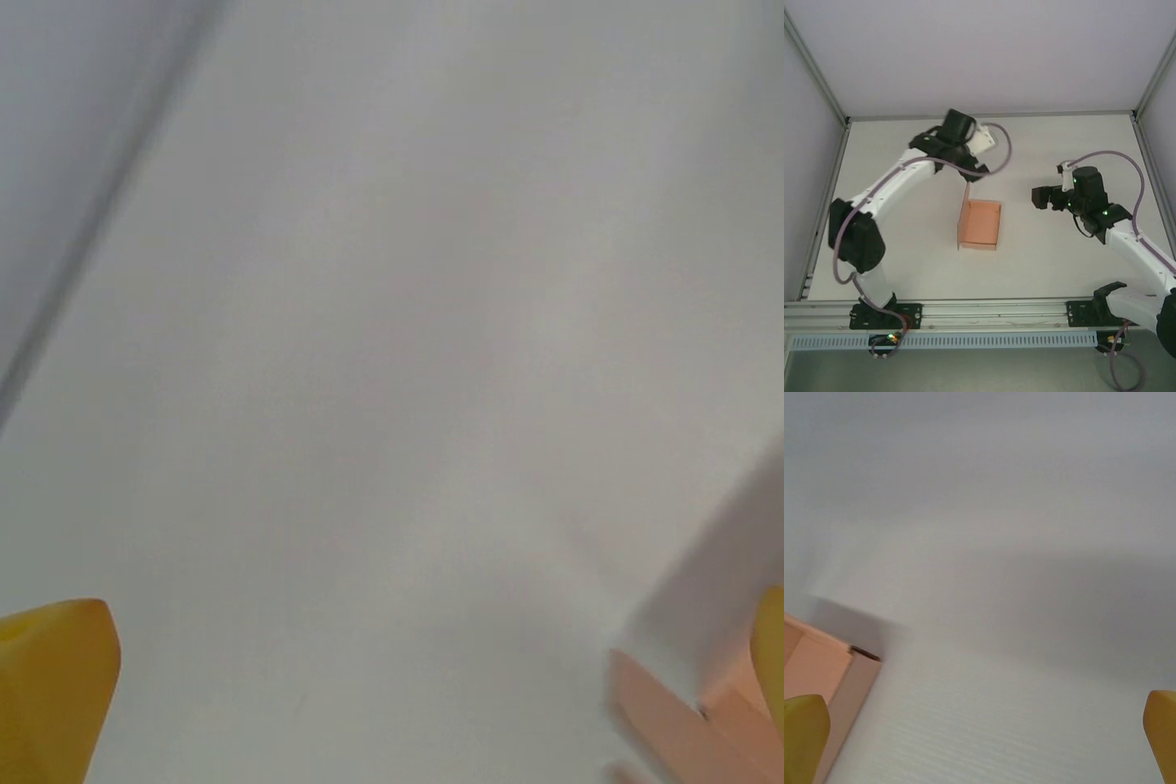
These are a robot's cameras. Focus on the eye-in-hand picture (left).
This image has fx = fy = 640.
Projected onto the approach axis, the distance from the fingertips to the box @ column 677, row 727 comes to 0.099m.
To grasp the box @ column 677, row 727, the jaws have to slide right.
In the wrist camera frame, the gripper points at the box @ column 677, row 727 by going down.
